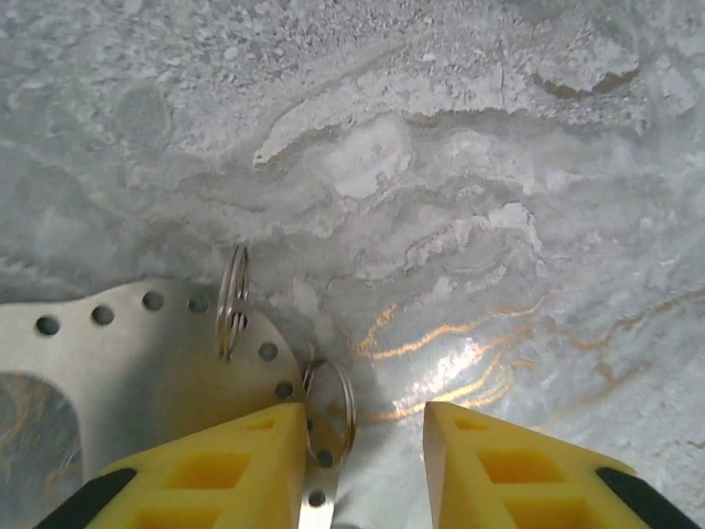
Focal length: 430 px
fingertips to the perforated metal plate at x=143, y=375: 5 centimetres left; 1 centimetre up; 0 centimetres forward.
